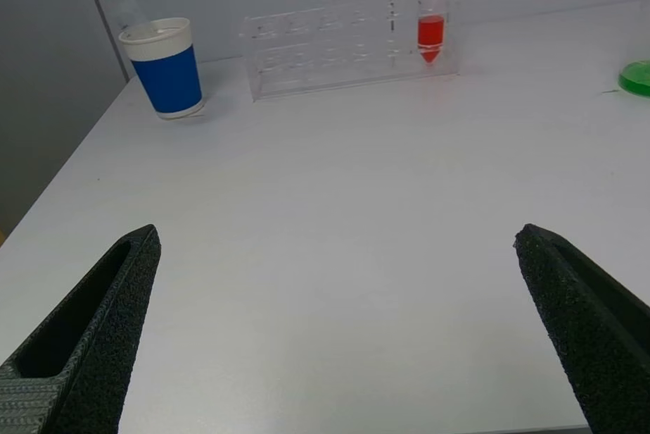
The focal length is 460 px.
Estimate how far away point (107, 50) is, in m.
0.71
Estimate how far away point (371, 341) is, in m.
0.26
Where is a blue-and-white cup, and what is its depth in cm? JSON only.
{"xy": [156, 41], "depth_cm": 47.0}
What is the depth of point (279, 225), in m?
0.35
